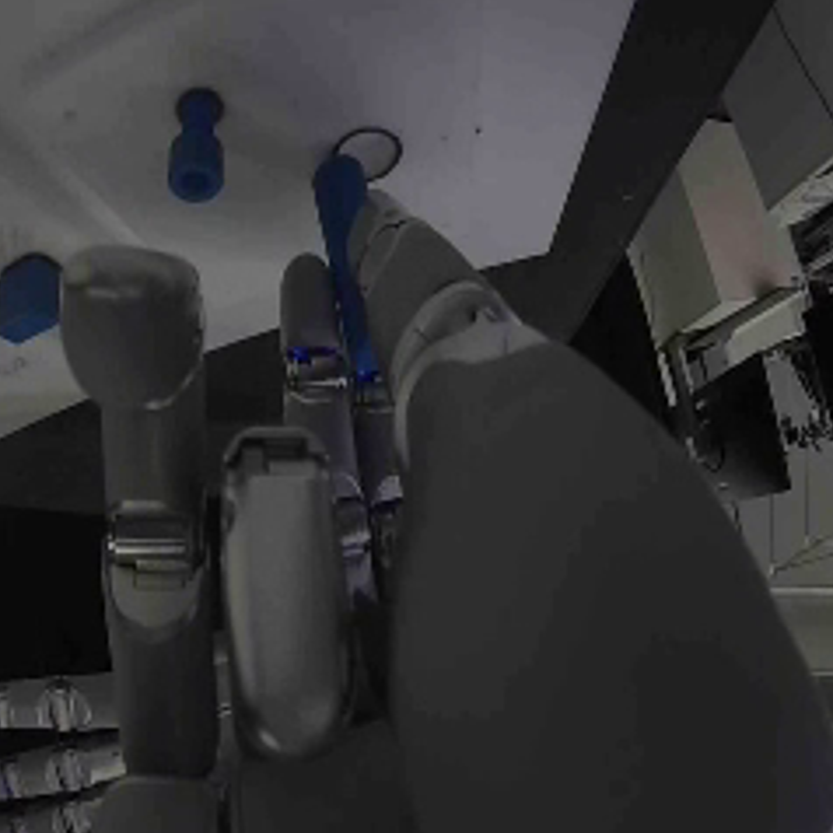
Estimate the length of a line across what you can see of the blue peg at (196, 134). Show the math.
Real size ≈ 2.4 cm
Edge pixels: (196, 89), (196, 204)
Size in pixels = 204 − 89 = 115 px
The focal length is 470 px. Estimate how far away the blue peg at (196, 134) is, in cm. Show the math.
Distance from the camera = focal length × real size / size in pixels = 470 × 2.4 / 115 = 9.8 cm
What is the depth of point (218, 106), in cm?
9.7
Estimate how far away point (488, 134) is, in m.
0.150
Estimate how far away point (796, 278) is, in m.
1.357
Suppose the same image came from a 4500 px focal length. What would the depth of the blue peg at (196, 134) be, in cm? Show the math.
Distance from the camera = focal length × real size / size in pixels = 4500 × 2.4 / 115 = 93.9 cm
